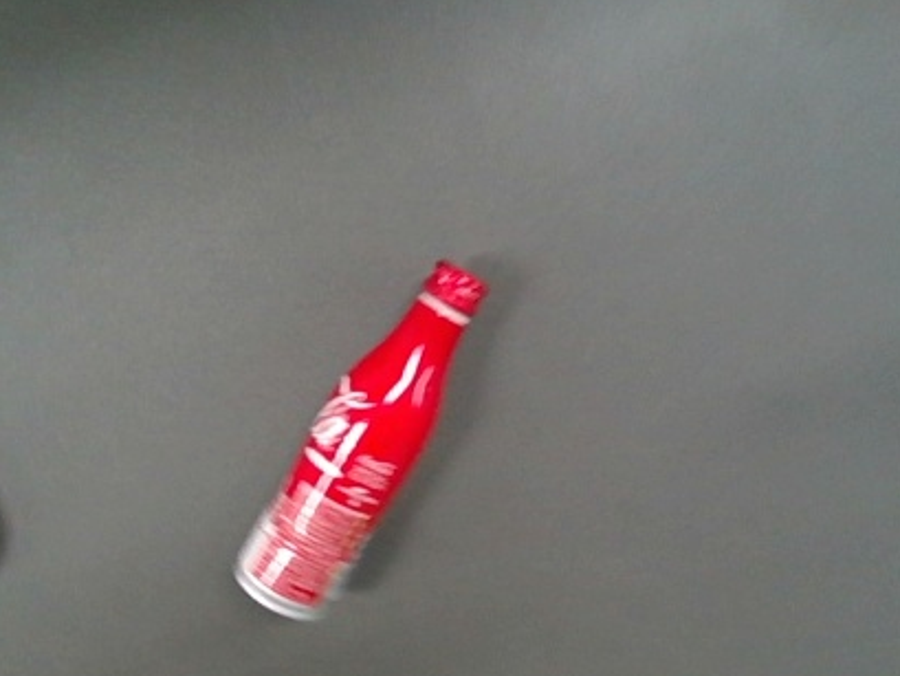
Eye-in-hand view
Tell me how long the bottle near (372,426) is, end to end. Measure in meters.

0.184 m

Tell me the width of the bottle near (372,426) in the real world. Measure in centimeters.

4.8 cm

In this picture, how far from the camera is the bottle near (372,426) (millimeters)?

374 mm

